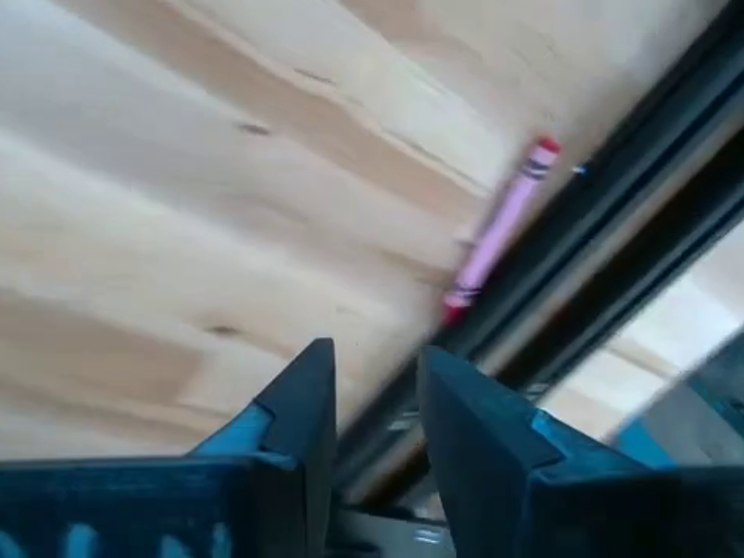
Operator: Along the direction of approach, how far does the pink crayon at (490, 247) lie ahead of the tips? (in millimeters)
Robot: 112 millimeters
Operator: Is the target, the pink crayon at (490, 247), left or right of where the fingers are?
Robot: right
